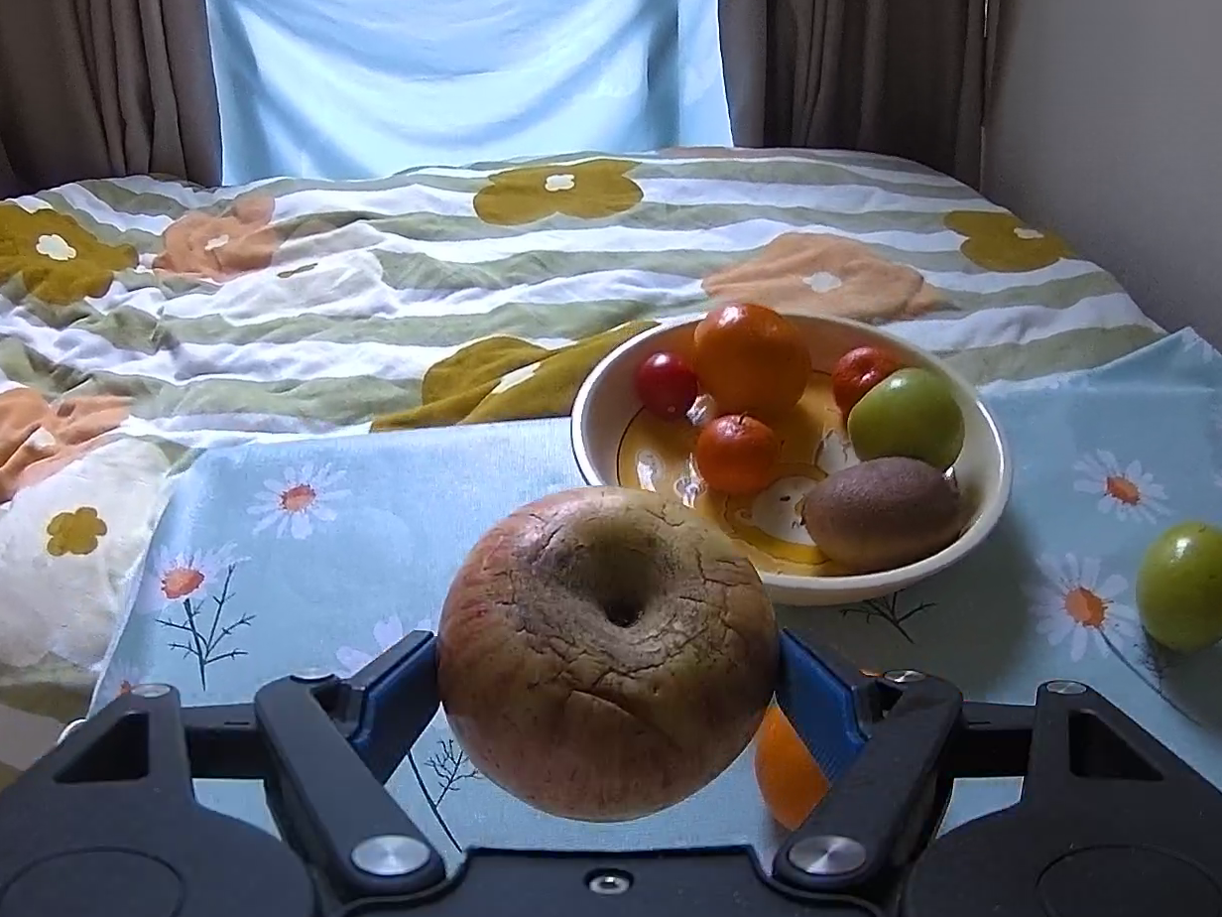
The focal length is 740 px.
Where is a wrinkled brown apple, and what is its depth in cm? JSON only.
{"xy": [607, 630], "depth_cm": 12.6}
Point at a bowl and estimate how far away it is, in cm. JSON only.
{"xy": [623, 447], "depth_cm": 35.2}
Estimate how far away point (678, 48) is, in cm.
140.5
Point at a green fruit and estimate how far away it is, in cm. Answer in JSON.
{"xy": [1191, 573], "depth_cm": 22.9}
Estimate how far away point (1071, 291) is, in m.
0.802
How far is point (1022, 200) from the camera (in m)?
1.232
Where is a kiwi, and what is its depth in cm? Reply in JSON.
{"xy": [882, 514], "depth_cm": 27.3}
